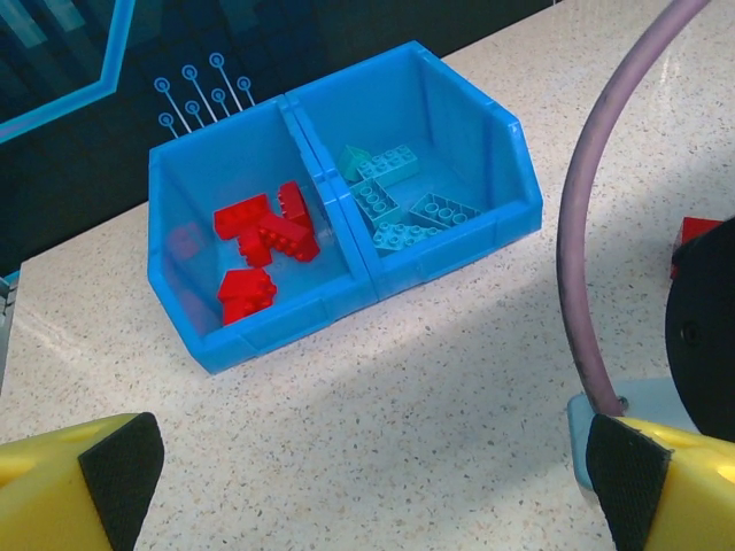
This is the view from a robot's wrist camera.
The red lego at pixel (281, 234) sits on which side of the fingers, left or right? left
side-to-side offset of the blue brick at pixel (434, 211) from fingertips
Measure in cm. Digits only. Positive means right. +5.6
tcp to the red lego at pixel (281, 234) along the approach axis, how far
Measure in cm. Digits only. 34.6
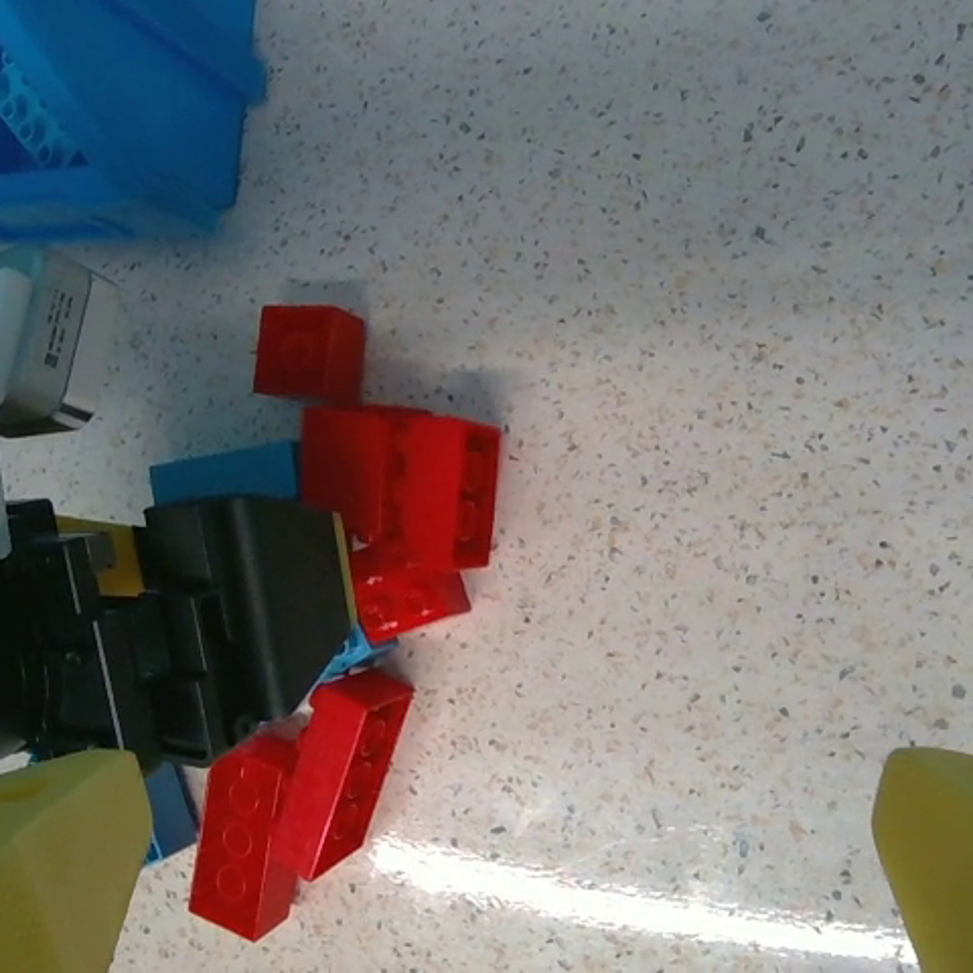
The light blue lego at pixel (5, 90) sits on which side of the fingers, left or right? left
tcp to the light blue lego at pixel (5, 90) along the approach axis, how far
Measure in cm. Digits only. 31.2
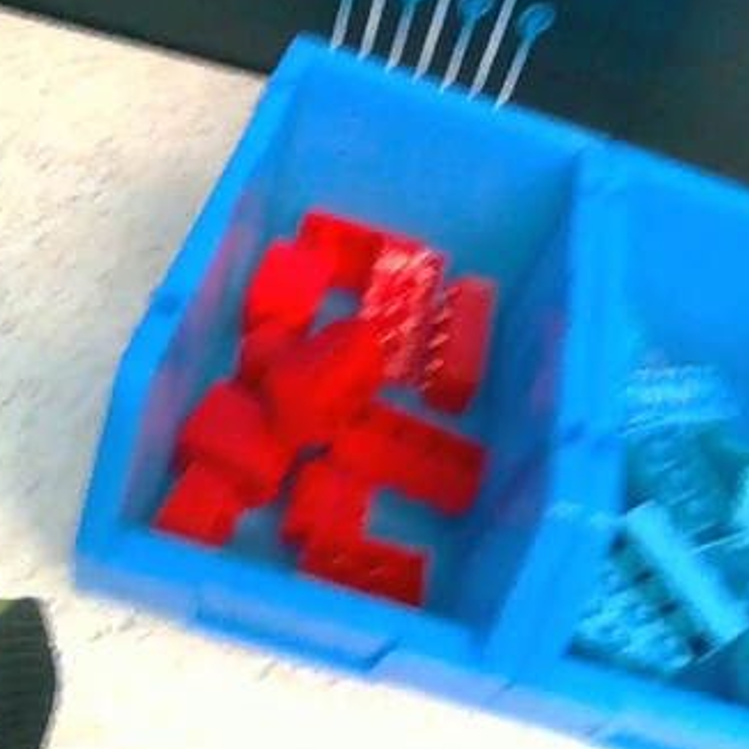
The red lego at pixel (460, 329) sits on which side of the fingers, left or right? right
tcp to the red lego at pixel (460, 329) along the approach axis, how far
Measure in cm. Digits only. 30.9
